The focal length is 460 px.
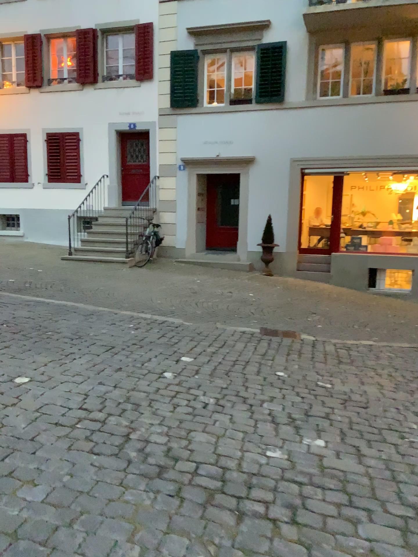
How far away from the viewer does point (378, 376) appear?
14.9 feet

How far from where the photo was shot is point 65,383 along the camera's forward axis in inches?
140

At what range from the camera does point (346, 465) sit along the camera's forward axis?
267 centimetres

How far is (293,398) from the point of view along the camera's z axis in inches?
147

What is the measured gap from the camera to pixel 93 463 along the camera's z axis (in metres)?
2.42

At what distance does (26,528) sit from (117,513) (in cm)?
37

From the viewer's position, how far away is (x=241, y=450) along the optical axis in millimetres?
2746

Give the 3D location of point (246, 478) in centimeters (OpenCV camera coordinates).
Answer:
(20, 109, 243)

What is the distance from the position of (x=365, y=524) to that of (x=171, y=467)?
38.8 inches

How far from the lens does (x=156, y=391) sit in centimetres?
356

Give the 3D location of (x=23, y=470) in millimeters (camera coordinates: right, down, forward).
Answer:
(-923, 991, 2312)

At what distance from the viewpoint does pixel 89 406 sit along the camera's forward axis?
3.14 meters

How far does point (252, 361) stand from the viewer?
15.3ft

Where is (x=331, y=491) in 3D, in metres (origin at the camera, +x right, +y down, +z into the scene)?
(0.63, 1.13, 2.37)

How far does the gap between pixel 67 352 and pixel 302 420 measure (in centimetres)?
226
